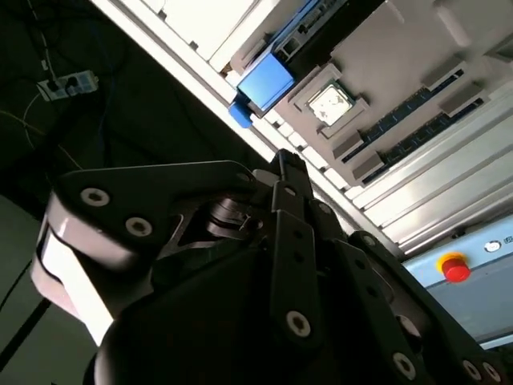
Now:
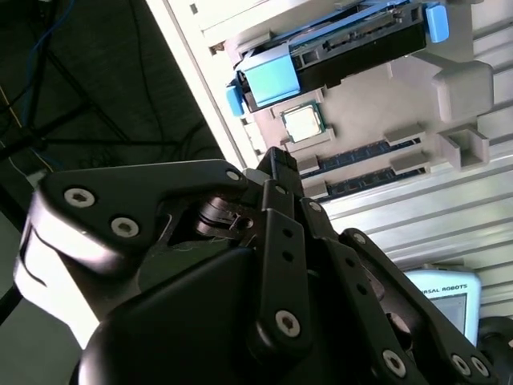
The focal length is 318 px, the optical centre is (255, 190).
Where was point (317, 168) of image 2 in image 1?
[362, 142]
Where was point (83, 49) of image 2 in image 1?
[134, 116]
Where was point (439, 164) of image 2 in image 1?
[500, 87]
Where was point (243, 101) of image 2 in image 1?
[249, 111]
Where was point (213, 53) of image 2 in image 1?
[224, 75]
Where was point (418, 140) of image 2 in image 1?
[461, 72]
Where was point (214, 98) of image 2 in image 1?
hidden
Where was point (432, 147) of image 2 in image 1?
[483, 72]
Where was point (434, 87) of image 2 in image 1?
[438, 16]
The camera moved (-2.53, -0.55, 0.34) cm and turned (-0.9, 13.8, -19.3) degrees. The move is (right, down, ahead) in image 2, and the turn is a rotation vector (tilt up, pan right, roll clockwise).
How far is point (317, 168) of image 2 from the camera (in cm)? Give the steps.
Match in image 1: (362, 142)
Lens distortion: small
Corrected for the turn = (362, 142) rotated by (0.9, -13.8, 19.3) degrees = (293, 163)
Disparity in x = 293 − 317 = -24 px
Pixels from centre = 293 − 255 = 38 px
Depth = (focal length × move right − pixels from centre × move ahead) ÷ disparity = (318 × (-2.53) − 38 × 0.34) ÷ (-24) = (-804.54 − 12.92) ÷ (-24) = -817.46 ÷ (-24) = 34.1 cm
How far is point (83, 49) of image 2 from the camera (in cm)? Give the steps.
Match in image 1: (134, 116)
Lens distortion: small
Corrected for the turn = (134, 116) rotated by (0.9, -13.8, 19.3) degrees = (75, 47)
Disparity in x = 75 − 83 = -8 px, too small to triangulate
Depth ≈ 109.4 cm
